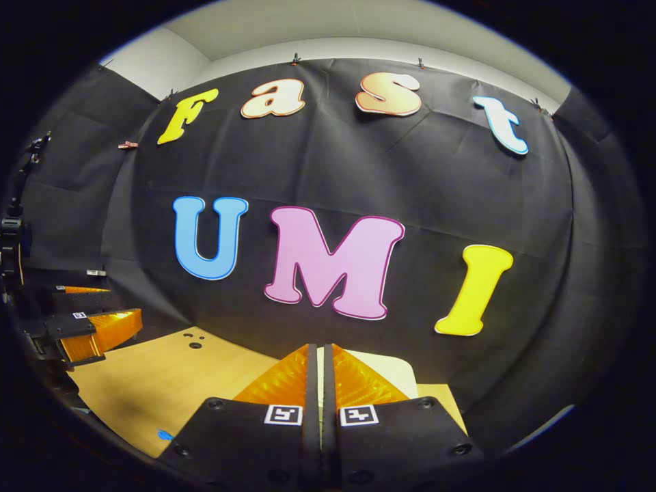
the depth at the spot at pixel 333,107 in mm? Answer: around 518 mm
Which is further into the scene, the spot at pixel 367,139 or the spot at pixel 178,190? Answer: the spot at pixel 178,190
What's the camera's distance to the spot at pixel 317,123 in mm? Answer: around 529 mm
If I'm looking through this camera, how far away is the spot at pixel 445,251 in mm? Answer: around 485 mm
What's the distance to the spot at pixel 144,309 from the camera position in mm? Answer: around 689 mm
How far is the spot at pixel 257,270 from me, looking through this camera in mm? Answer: around 610 mm
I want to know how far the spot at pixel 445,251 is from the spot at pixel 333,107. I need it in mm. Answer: around 544 mm
